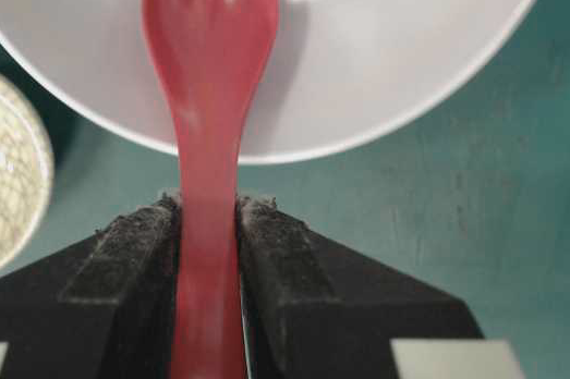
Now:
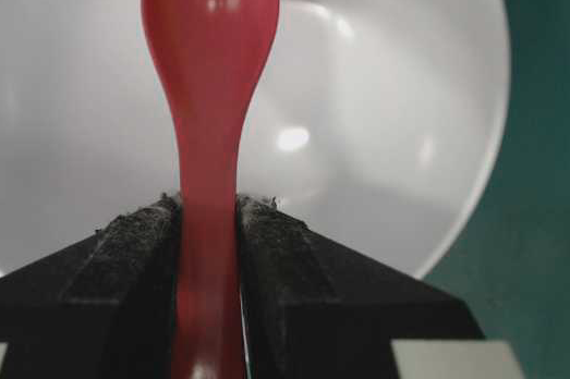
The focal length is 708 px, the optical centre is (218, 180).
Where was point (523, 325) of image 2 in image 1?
[558, 175]
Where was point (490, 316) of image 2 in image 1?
[526, 163]
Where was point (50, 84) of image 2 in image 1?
out of view
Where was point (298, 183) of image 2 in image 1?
out of view
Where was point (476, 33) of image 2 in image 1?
out of view
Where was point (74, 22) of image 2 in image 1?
out of view
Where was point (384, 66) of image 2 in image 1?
out of view
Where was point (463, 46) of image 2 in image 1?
out of view
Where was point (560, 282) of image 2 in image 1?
out of view
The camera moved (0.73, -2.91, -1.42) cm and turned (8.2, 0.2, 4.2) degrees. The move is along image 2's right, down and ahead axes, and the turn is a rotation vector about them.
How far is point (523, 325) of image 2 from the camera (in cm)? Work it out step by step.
Same point in image 1: (558, 175)
Lens distortion: small
With the camera's turn undone = (558, 175) rotated by (-8.2, -0.2, -4.2) degrees = (560, 252)
Parallax in y = 252 − 325 = -73 px
Pixels from centre = 252 − 180 = 72 px
Depth = (focal length × move down − pixels from centre × move ahead) / parallax = (708 × (-2.91) − 72 × (-1.42)) / (-73) = (-2060.28 − (-102.24)) / (-73) = -1958.04 / (-73) = 26.8 cm
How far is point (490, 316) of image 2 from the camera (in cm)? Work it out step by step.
Same point in image 1: (526, 163)
Lens distortion: small
With the camera's turn undone = (526, 163) rotated by (-8.2, -0.2, -4.2) degrees = (526, 242)
Parallax in y = 242 − 316 = -74 px
Pixels from centre = 242 − 180 = 62 px
Depth = (focal length × move down − pixels from centre × move ahead) / parallax = (708 × (-2.91) − 62 × (-1.42)) / (-74) = (-2060.28 − (-88.04)) / (-74) = -1972.24 / (-74) = 26.7 cm
